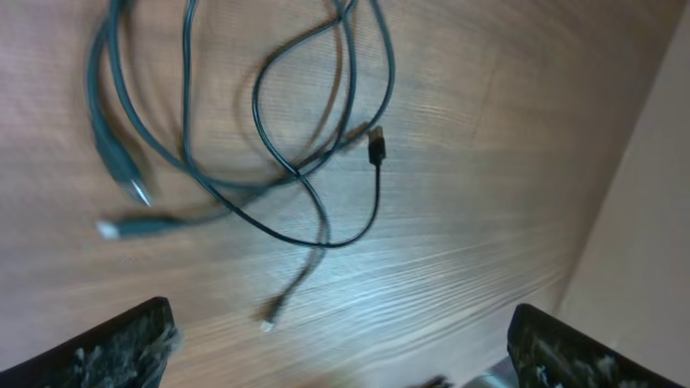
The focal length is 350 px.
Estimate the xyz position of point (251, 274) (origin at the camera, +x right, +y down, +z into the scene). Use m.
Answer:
(-0.069, 0.058, 0.254)

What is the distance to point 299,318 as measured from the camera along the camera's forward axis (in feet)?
0.978

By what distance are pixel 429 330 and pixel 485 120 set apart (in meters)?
0.264

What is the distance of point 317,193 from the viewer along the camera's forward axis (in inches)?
10.39

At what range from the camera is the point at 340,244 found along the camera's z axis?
0.296m

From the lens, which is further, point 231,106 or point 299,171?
point 299,171

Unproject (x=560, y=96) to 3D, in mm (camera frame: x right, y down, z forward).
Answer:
(266, -123, 430)

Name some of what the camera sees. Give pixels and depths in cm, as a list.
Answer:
- small plug (375, 142): 27.1 cm

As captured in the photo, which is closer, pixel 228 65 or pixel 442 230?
pixel 228 65

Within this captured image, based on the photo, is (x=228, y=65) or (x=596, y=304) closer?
(x=228, y=65)

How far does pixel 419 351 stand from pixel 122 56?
437 millimetres

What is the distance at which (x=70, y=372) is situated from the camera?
2.39 inches

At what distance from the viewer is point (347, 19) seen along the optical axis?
22.9 cm

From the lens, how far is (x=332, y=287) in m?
0.309

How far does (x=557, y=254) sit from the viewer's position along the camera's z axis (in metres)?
0.622

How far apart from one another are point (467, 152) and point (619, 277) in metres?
0.528

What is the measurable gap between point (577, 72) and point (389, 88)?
0.313 m

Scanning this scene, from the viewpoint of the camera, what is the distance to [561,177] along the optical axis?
51.2 cm
